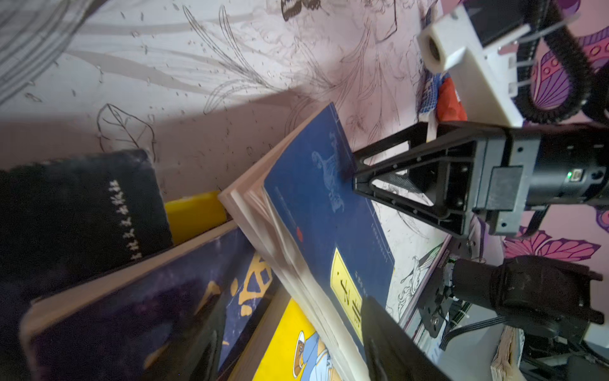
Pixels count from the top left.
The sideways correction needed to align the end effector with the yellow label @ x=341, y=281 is 34 mm right.
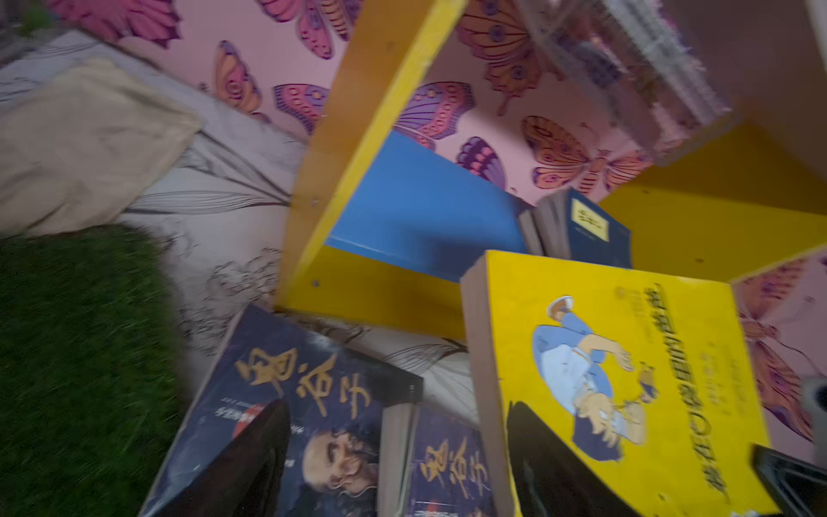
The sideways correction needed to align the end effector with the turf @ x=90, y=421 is 207 mm left.
